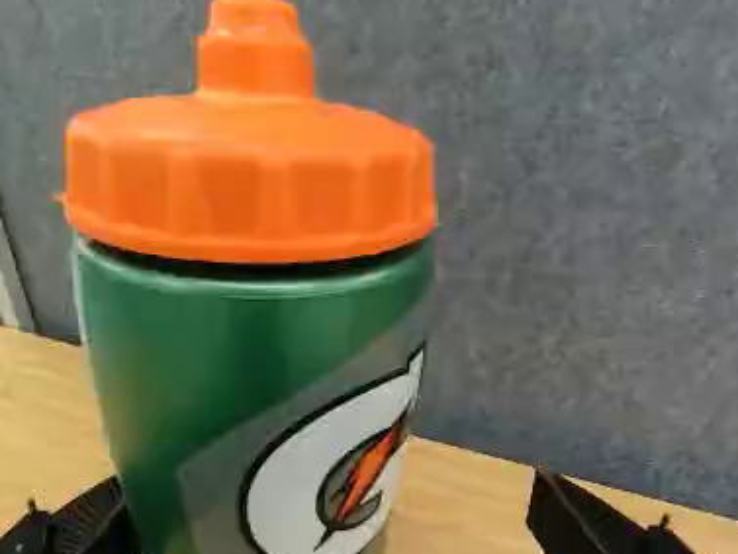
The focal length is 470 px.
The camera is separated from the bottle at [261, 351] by 75 millimetres.
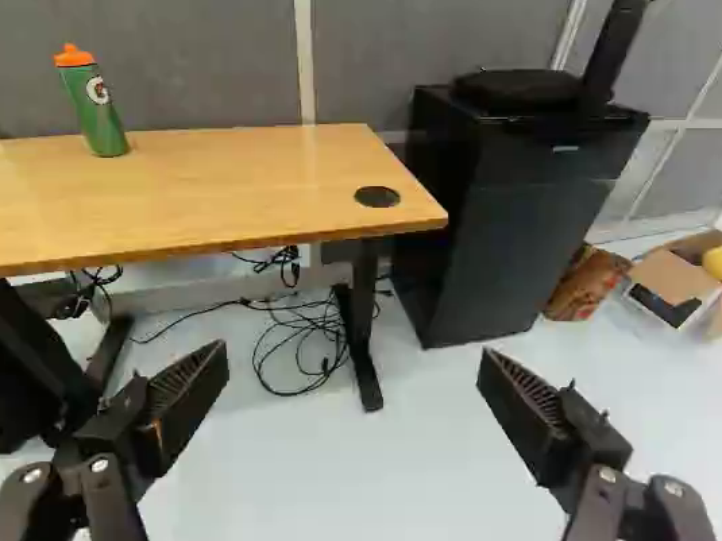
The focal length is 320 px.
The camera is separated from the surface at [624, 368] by 1176 millimetres.
